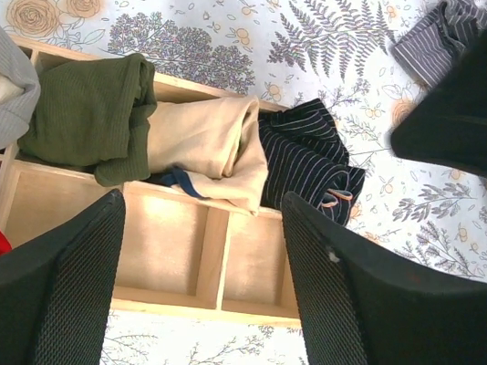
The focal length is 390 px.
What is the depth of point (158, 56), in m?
0.336
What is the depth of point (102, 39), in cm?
32.4
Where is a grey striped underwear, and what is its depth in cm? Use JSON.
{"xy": [430, 47], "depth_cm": 42.8}
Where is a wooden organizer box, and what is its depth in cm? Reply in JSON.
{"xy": [204, 265], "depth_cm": 30.3}
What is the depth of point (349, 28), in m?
0.403
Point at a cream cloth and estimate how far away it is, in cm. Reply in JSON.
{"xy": [204, 136], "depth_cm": 26.2}
